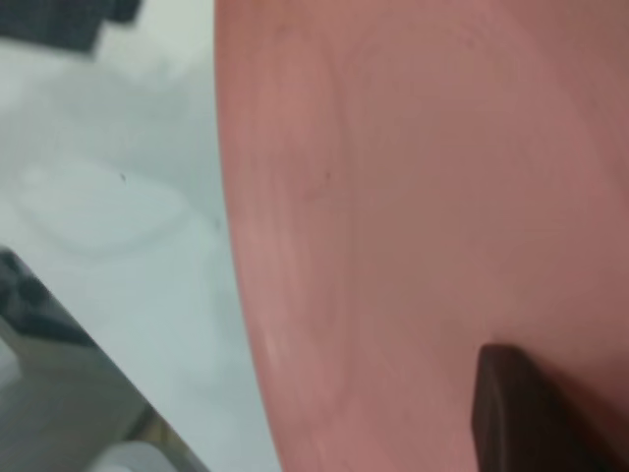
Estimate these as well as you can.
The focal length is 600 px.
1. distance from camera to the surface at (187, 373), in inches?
Approx. 13.2 inches.
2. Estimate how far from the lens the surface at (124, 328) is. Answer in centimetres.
Approx. 36.2 centimetres.
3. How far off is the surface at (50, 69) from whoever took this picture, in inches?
Approx. 18.0 inches.
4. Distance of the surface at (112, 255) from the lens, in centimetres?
Approx. 38.3 centimetres.
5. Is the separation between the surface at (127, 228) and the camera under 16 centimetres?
Nope.
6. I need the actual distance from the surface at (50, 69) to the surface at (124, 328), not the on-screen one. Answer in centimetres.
Approx. 22.3 centimetres.
